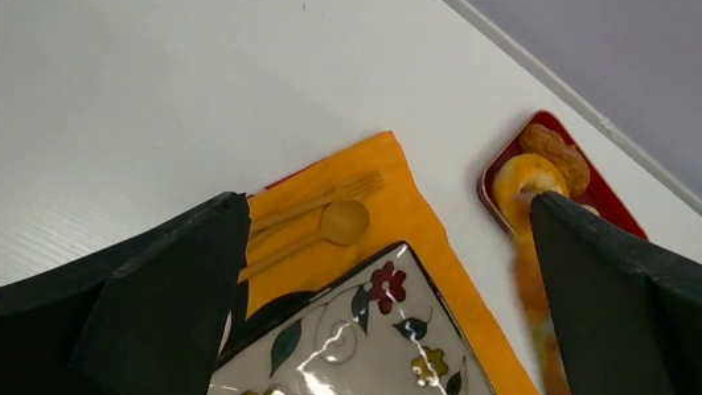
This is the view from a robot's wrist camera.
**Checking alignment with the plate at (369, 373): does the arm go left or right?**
left

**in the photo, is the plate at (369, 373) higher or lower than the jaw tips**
lower

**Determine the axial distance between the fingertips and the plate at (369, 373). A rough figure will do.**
0.04 m

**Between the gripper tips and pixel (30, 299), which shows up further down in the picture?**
pixel (30, 299)

